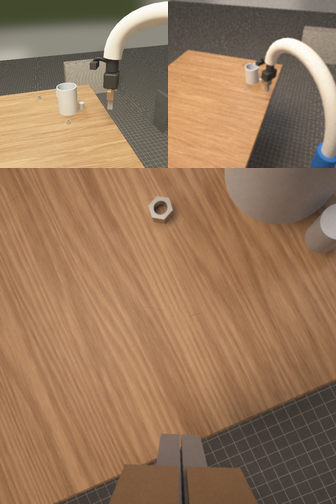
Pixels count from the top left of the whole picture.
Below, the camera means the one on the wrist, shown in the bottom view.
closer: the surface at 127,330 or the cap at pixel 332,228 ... cap at pixel 332,228
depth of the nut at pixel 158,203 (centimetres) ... 20.7
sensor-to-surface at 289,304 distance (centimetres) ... 19.8
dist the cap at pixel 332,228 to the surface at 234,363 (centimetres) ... 10.5
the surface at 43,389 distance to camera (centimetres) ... 22.0
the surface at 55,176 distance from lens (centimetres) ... 22.3
